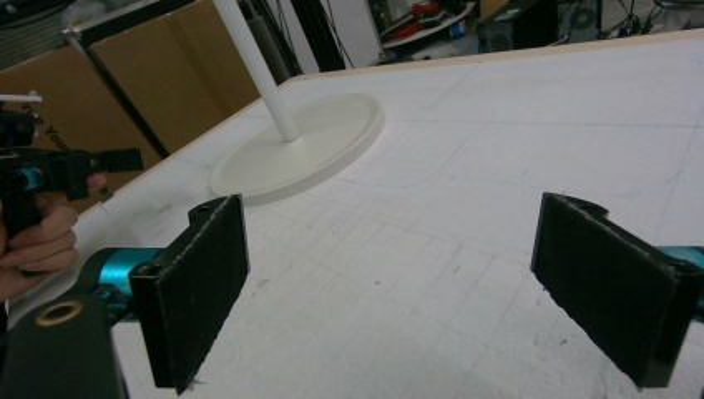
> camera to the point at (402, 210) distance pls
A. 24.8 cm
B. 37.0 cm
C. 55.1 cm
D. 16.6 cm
A
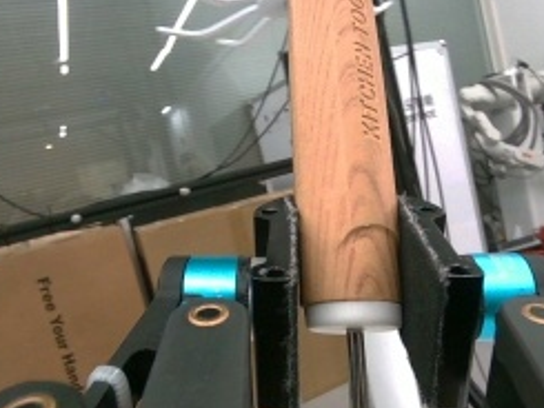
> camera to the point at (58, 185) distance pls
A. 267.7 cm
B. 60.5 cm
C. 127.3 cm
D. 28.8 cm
A
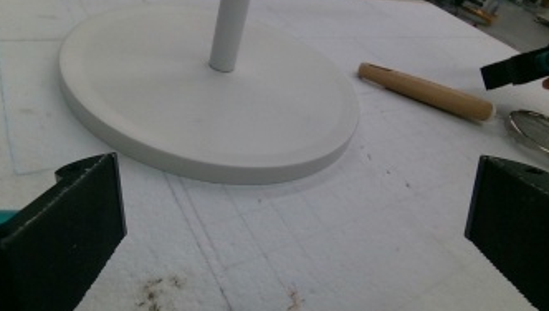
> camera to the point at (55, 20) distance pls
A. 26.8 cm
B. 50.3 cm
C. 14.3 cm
A
